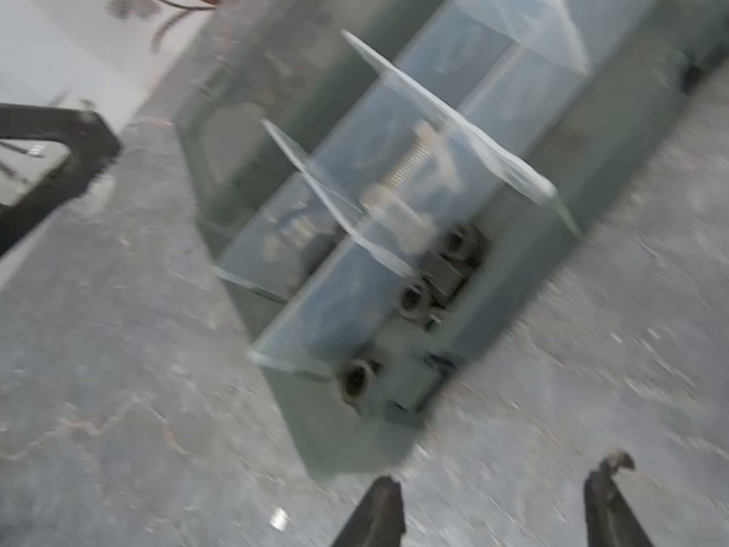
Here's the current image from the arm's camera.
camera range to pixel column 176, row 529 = 32.9 cm
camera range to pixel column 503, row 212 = 24.9 cm
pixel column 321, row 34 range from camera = 44.9 cm
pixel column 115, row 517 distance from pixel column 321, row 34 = 37.3 cm
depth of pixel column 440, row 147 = 22.9 cm
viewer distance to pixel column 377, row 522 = 9.2 cm
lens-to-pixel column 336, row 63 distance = 31.4 cm
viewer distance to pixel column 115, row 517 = 36.8 cm
